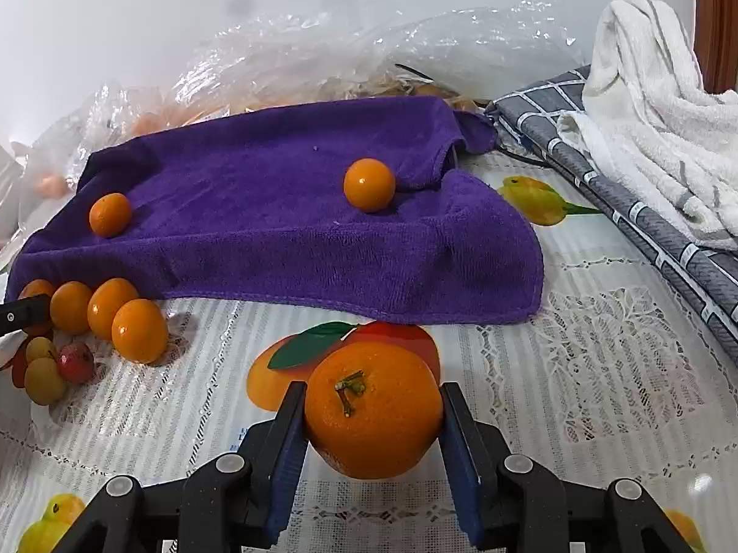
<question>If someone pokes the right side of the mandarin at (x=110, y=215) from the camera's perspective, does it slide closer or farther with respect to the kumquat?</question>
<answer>Farther.</answer>
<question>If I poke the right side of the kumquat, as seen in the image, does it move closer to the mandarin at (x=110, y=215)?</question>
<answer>Yes.</answer>
